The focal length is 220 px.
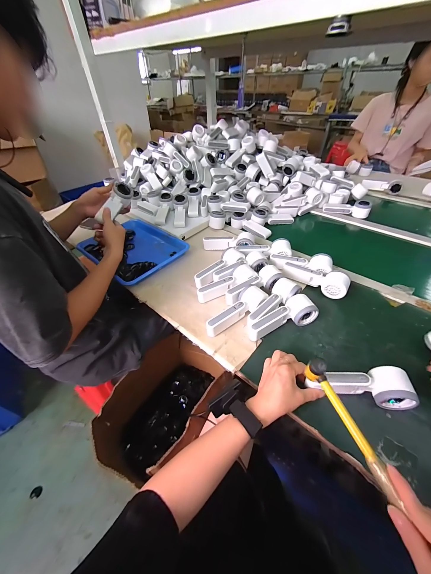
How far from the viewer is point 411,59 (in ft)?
3.825

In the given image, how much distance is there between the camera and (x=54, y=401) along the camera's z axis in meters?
1.080

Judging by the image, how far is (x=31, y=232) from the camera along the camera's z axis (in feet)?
1.258

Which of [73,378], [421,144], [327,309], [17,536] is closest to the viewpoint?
[327,309]

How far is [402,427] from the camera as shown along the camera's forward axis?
13.99 inches

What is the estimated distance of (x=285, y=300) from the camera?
518mm

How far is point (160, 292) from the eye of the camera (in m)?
0.603

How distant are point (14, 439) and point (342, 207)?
5.700 ft

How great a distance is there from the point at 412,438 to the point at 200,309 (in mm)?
451

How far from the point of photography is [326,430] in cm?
35.3

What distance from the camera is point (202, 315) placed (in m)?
0.540

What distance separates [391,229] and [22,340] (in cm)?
108.2

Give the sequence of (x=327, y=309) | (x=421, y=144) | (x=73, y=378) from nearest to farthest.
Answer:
(x=327, y=309) < (x=73, y=378) < (x=421, y=144)

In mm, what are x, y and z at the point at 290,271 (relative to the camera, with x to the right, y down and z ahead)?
(210, -43, 605)

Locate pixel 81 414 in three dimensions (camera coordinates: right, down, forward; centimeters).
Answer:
(-69.0, 65.5, 110.9)

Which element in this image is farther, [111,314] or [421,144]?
[421,144]

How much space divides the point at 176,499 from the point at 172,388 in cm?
69.3

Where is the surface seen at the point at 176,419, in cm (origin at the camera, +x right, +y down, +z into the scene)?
(-16.0, 54.9, 89.1)

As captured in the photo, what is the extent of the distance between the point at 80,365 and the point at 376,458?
0.653 meters

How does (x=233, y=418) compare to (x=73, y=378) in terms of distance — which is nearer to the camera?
(x=233, y=418)

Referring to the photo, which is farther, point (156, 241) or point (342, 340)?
point (156, 241)

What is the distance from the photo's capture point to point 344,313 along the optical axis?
20.73 inches

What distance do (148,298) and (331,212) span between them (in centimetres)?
81.0
